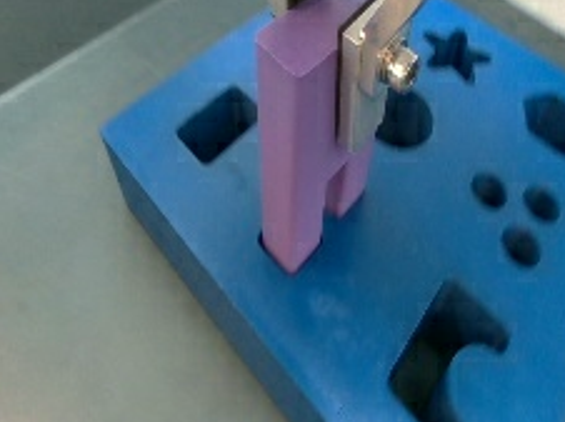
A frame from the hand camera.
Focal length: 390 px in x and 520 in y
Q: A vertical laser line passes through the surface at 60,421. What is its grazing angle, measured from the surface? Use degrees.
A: 90
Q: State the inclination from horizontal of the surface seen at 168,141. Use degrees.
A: 2
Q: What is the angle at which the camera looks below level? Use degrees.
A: 54
